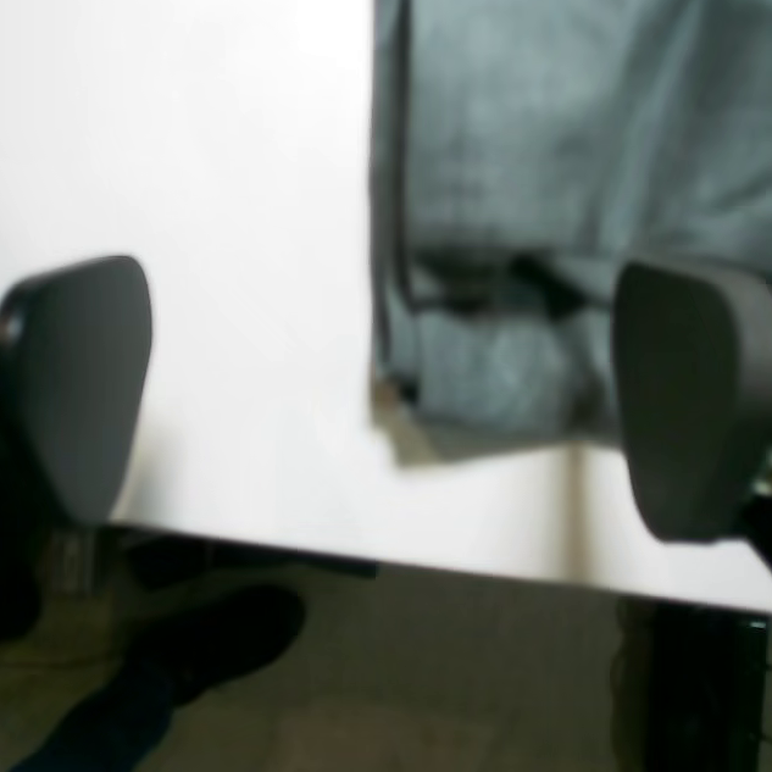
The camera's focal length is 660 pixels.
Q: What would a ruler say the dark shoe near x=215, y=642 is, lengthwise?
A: 20 centimeters
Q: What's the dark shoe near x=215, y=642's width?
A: 10 centimeters
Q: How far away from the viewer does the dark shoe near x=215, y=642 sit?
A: 88 centimeters
